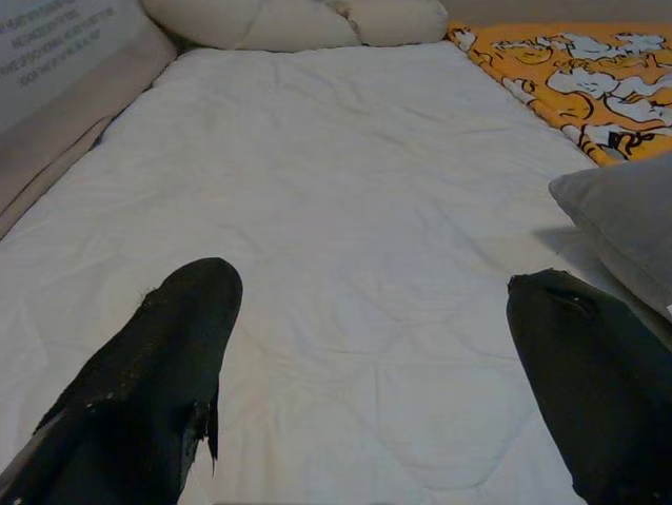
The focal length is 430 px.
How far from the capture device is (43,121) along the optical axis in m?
0.608

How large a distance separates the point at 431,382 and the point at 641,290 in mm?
189

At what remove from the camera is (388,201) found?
52.5cm

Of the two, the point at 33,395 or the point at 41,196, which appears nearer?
the point at 33,395

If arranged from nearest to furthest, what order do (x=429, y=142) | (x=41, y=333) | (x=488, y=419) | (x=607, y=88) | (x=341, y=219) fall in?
(x=488, y=419) → (x=41, y=333) → (x=341, y=219) → (x=429, y=142) → (x=607, y=88)

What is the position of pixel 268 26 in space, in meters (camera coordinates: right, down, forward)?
(-0.161, -0.533, 1.012)

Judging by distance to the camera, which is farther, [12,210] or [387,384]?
[12,210]

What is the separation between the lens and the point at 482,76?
866 mm

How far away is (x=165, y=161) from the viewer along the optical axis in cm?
60.9

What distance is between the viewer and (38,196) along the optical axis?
0.542m

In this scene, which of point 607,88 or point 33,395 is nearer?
point 33,395

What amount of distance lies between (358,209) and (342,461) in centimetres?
30.0

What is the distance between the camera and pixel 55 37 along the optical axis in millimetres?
658

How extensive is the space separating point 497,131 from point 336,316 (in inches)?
18.24

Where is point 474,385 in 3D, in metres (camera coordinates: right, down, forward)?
(0.105, 0.101, 0.324)

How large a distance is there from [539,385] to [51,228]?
0.538 metres

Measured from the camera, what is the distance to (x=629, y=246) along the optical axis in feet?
1.134

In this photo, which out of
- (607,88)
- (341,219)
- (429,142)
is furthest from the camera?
(607,88)

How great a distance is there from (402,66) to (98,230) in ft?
2.316

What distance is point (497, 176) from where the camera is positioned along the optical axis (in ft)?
1.863

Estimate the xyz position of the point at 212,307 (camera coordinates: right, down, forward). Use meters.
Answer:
(-0.025, 0.011, 0.086)

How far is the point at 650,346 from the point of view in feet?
0.216

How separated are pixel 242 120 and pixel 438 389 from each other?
560 millimetres
